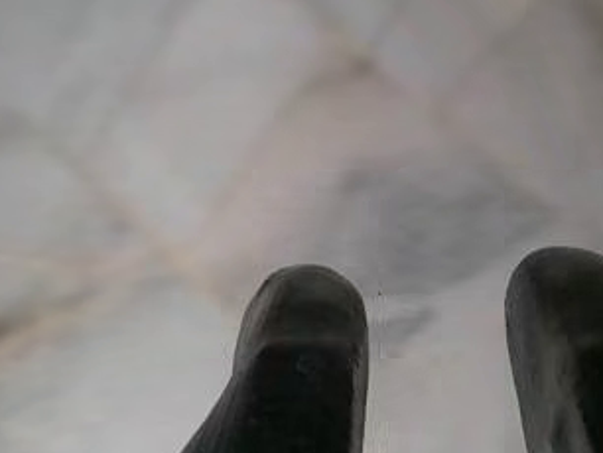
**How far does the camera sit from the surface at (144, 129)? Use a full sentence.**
Measured from the camera, the surface at (144, 129) is 807 mm away.

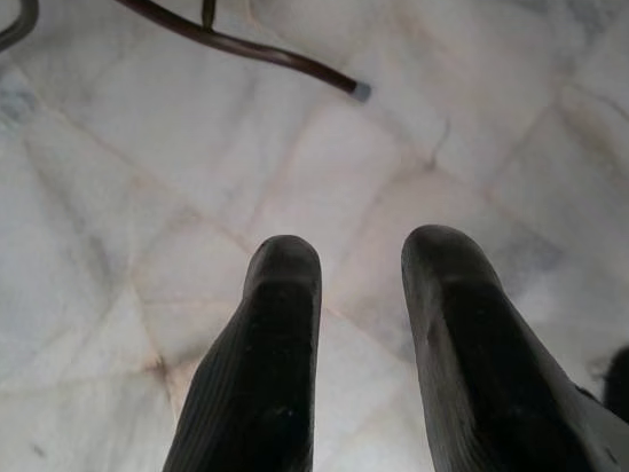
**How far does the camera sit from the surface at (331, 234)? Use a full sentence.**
Measured from the camera, the surface at (331, 234) is 667 mm away.

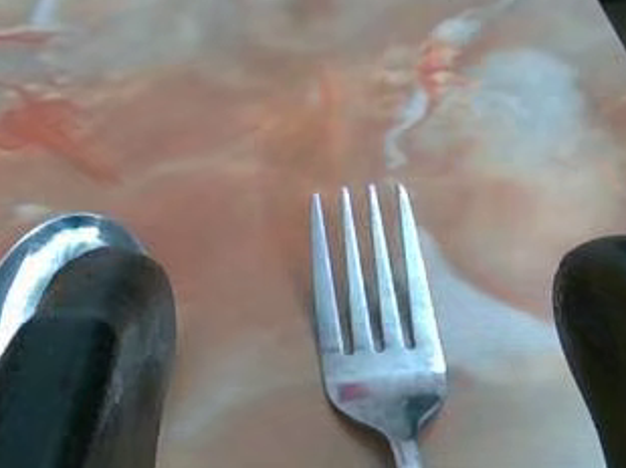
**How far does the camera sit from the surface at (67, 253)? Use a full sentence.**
Measured from the camera, the surface at (67, 253) is 158 mm away.

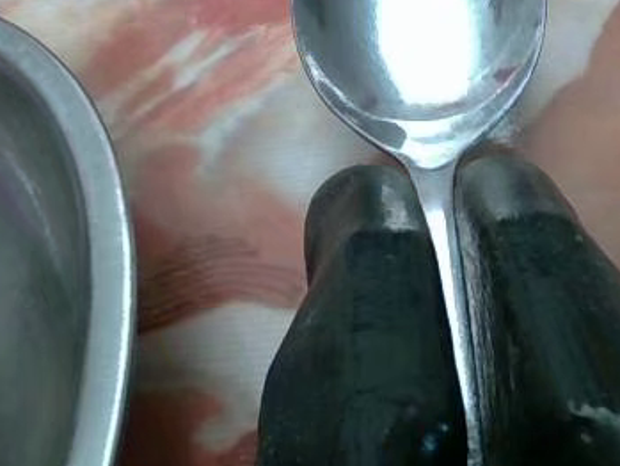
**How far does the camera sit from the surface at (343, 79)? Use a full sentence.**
Measured from the camera, the surface at (343, 79) is 127 mm away.

